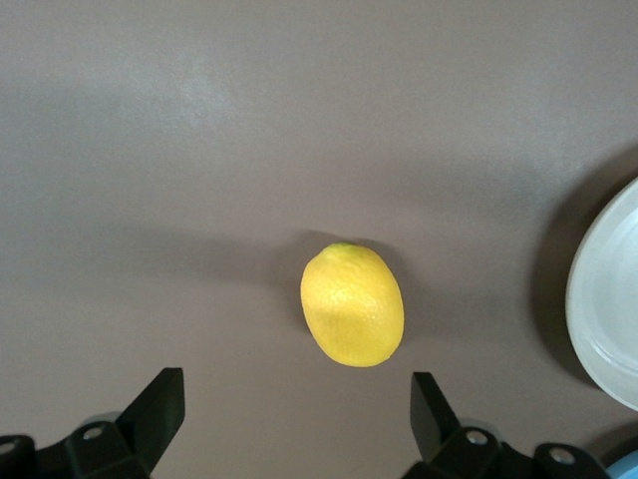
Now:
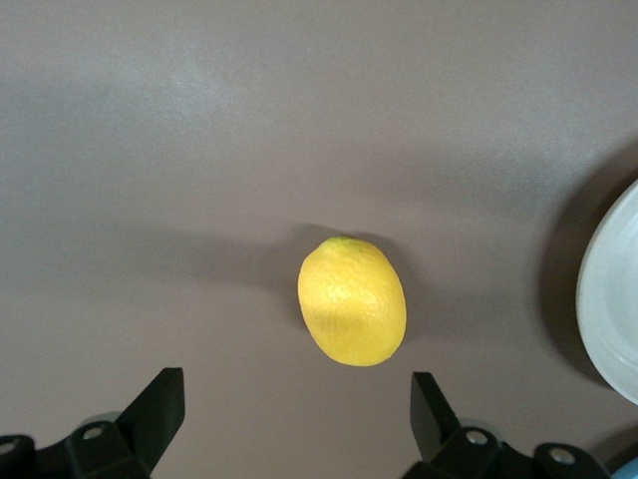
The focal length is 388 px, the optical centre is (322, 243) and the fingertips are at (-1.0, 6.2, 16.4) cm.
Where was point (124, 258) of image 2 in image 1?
[130, 261]
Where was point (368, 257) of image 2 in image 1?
[368, 263]
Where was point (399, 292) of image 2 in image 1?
[397, 296]
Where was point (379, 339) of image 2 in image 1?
[378, 341]
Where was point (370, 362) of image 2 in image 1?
[370, 363]
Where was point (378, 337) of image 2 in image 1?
[377, 339]
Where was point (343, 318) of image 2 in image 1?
[344, 320]
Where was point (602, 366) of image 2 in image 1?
[591, 367]
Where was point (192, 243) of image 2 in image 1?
[198, 248]
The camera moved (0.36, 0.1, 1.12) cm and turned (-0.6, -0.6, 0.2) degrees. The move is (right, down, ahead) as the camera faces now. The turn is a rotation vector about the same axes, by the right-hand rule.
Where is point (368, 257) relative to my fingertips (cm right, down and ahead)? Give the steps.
In image 1: (368, 263)
Lens distortion: small
Without the rotation = (368, 263) rotated by (0.6, 0.6, -0.2) degrees = (372, 259)
Shift in x = 372 − 368 = 4 px, too small to triangulate
Estimated depth ≈ 22.0 cm
Right of the camera = (x − centre x) × depth / focal length = (368 − 322) × 22.0 / 388 = 2.6 cm
Down from the camera = (y − centre y) × depth / focal length = (257 − 243) × 22.0 / 388 = 0.8 cm
From the fingertips = (right, down, depth) − fingertips = (2.6, 0.8, 22.0) − (-1.0, 6.2, 16.4) = (3.6, -5.4, 5.6) cm
Between the fingers? no
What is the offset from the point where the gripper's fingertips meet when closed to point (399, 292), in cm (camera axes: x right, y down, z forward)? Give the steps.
In image 1: (397, 296)
Lens distortion: small
Without the rotation = (397, 296) rotated by (0.6, 0.6, -0.2) degrees = (401, 292)
Shift in x = 401 − 399 = 2 px, too small to triangulate
Estimated depth ≈ 22.8 cm
Right of the camera = (x − centre x) × depth / focal length = (399 − 322) × 22.8 / 388 = 4.5 cm
Down from the camera = (y − centre y) × depth / focal length = (292 − 243) × 22.8 / 388 = 2.9 cm
From the fingertips = (right, down, depth) − fingertips = (4.5, 2.9, 22.8) − (-1.0, 6.2, 16.4) = (5.5, -3.3, 6.4) cm
Between the fingers? no
